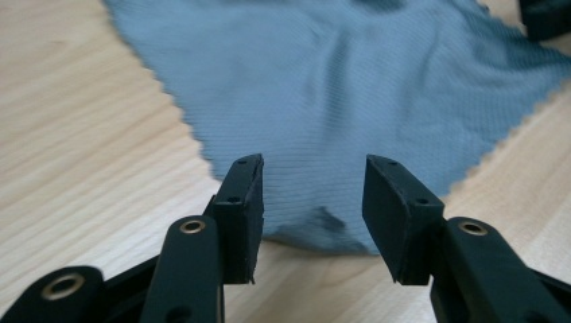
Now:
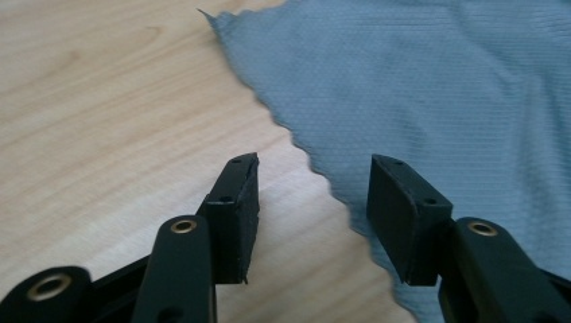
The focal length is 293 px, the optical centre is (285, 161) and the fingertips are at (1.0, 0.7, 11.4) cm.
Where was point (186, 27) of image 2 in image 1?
[86, 39]
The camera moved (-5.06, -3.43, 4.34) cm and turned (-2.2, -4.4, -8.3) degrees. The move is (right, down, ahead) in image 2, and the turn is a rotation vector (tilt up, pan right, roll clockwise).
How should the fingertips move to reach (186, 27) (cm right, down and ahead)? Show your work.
In image 1: (86, 39)
Lens distortion: small
Without the rotation = (86, 39) rotated by (2.2, 4.4, 8.3) degrees = (134, 6)
Shift in x = 134 - 186 = -52 px
Pixels from centre = 134 - 285 = -151 px
Depth = (focal length * move right - pixels from centre * move ahead) / shift = (293 * (-5.06) - (-151) * 4.34) / (-52) = (-1482.58 - (-655.34)) / (-52) = -827.24 / (-52) = 15.9 cm
Right of the camera = (x - centre x) * depth / focal length = (186 - 285) * 15.9 / 293 = -5.4 cm
Down from the camera = (y - centre y) * depth / focal length = (27 - 161) * 15.9 / 293 = -7.3 cm
Offset = (right, down, depth) - fingertips = (-5.4, -7.3, 15.9) - (1.0, 0.7, 11.4) = (-6.4, -8.0, 4.5) cm
If I closed now, would that point be between the fingertips? no
